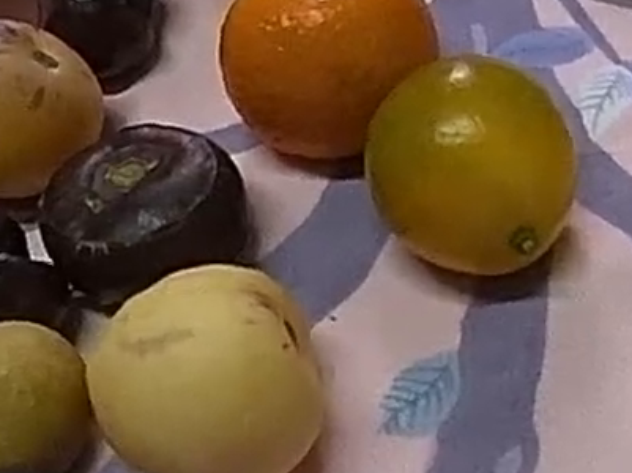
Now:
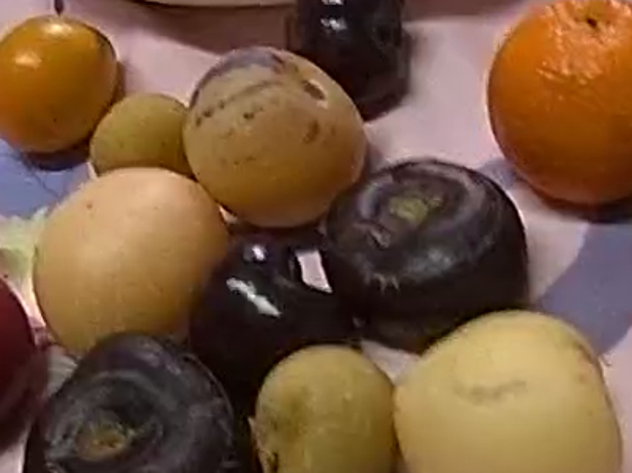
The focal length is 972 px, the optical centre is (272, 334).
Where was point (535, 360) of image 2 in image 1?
[203, 309]
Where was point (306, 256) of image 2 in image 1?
[28, 226]
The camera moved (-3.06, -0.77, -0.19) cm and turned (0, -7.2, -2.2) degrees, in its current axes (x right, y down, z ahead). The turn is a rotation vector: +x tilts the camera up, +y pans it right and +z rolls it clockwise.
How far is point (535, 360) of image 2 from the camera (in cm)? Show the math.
Match in image 1: (203, 309)
Lens distortion: too large to triangulate
Estimated depth ≈ 14.6 cm
